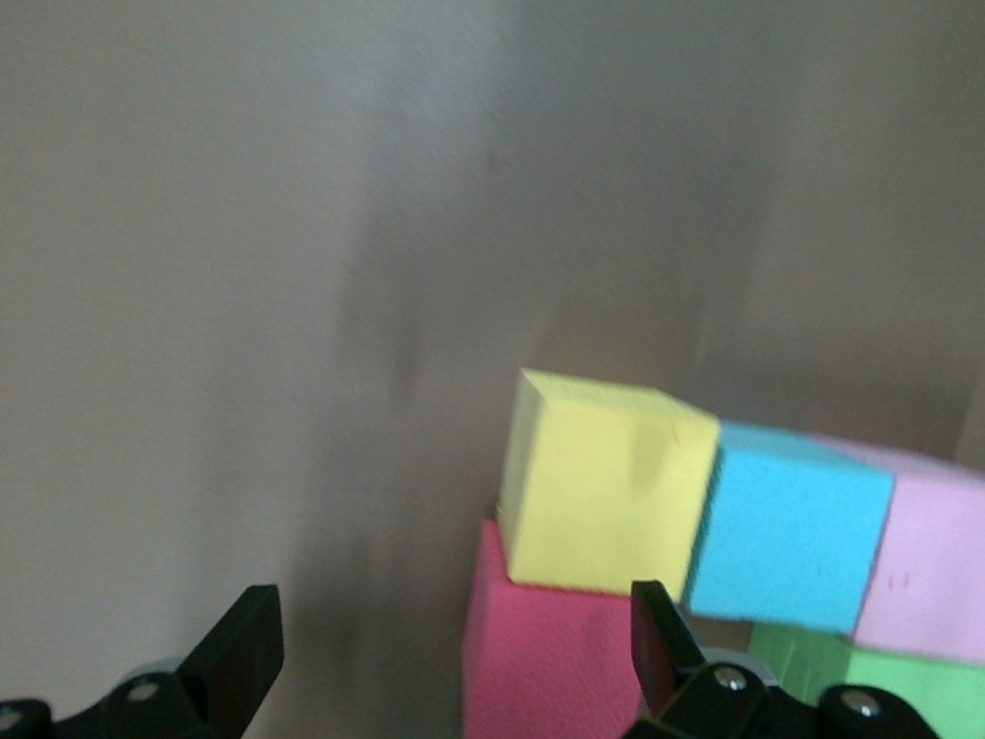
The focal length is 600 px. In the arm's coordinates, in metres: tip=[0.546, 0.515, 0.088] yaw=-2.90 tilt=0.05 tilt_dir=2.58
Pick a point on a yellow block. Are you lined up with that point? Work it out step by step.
Yellow block: at (608, 485)
Spot straight below the gripper: (461, 481)
Gap right in the picture ≈ 0.049 m
Gap up in the picture ≈ 0.018 m
Picture right, in the arm's axes = (cos(yaw), sin(yaw)) = (cos(-2.90), sin(-2.90)) = (-0.971, -0.239)
Picture up, in the arm's axes = (-sin(yaw), cos(yaw)) = (0.239, -0.971)
Move = gap right × picture right + gap up × picture up = 0.049 × (-0.971, -0.239) + 0.018 × (0.239, -0.971) = (-0.043, -0.029) m
Target = tip + move = (0.546, 0.515) + (-0.043, -0.029) = (0.503, 0.486) m
Distance to move = √((-0.043)² + (-0.029)²) = 0.052 m
Lined up (within 0.02 m)? 0.052 ≥ 0.02, so no
